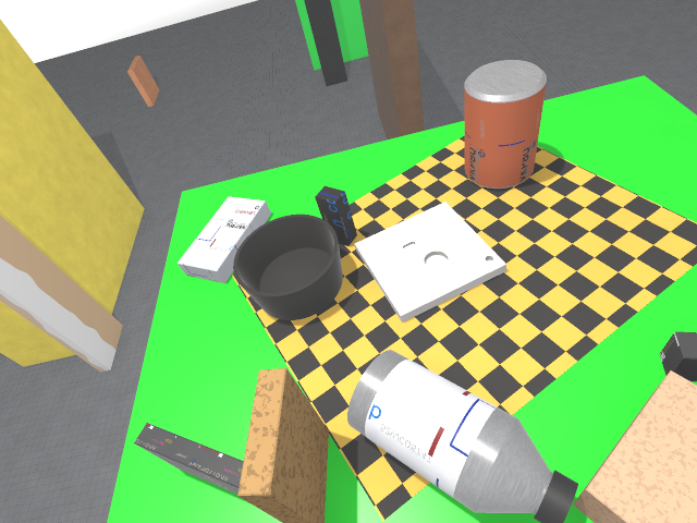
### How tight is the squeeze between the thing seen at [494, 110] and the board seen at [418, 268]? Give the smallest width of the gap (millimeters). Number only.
47

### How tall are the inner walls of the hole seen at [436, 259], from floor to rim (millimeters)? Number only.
6

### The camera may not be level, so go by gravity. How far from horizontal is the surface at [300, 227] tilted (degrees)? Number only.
83

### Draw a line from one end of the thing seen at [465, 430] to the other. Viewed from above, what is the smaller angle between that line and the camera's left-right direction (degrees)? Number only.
37

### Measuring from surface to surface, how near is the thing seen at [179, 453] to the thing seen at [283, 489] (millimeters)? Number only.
14

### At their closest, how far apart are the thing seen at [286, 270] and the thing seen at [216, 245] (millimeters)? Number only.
34

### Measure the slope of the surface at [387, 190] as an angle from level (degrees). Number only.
0

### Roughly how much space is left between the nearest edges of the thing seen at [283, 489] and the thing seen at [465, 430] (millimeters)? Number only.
22

